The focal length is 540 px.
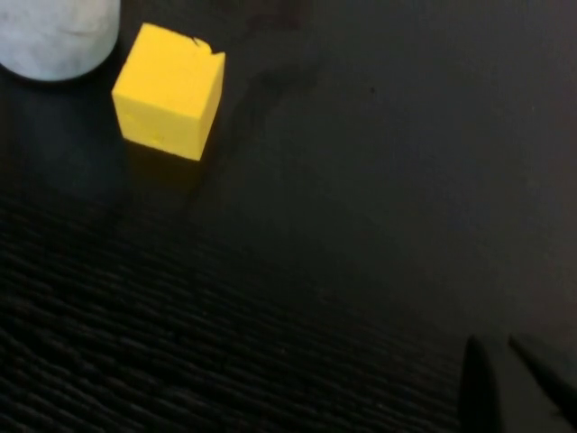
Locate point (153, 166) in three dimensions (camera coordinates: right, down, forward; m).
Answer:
(-0.056, -0.025, 0.241)

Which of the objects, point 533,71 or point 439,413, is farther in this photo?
point 533,71

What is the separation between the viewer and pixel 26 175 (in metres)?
0.228

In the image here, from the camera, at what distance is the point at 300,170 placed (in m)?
0.257

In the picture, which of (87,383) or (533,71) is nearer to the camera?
(87,383)

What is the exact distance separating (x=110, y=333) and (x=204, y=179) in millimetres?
77

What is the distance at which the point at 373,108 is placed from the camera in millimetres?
280

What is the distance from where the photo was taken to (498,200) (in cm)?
27.4

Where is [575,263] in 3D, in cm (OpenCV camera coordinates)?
(14.4, 2.0, 26.9)

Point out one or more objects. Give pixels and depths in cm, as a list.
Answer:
- cube [169, 90]: 22.1 cm

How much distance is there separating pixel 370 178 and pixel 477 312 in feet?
0.259

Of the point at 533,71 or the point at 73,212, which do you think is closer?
the point at 73,212

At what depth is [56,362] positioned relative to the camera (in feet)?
0.673

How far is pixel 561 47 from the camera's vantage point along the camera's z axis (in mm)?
323

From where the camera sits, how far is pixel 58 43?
0.225 meters

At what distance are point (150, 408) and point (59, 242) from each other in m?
0.075

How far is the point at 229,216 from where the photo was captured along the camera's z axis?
0.240 metres

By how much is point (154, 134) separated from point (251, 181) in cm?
4.7
